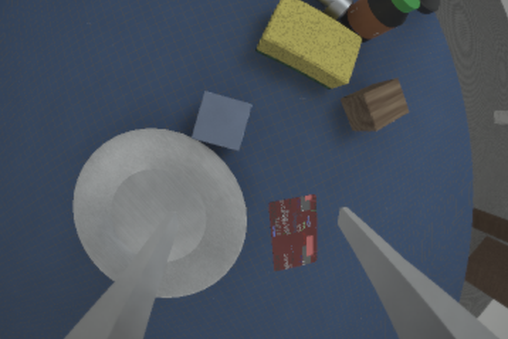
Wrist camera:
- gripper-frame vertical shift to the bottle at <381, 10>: Up by 0.150 m.
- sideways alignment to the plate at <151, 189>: Left by 0.096 m.
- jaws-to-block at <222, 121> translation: Left by 0.023 m, up by 0.036 m, forward by 0.088 m.
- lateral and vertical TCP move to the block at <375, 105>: Right by 0.119 m, up by 0.055 m.
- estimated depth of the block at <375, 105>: 0.194 m.
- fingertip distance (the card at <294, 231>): 0.153 m.
